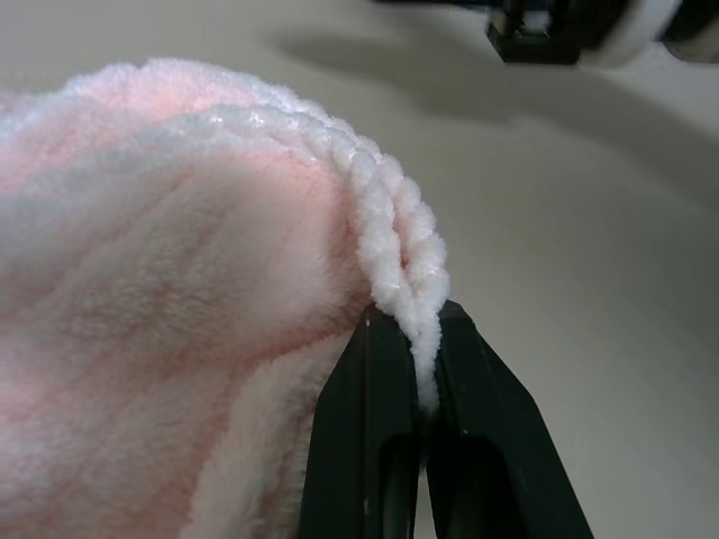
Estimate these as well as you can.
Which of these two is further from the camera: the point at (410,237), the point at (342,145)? The point at (342,145) is deeper.
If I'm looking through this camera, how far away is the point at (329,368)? I'd say 8.1 centimeters.
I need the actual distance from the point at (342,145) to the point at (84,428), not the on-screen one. Looks like 7.9 centimeters.
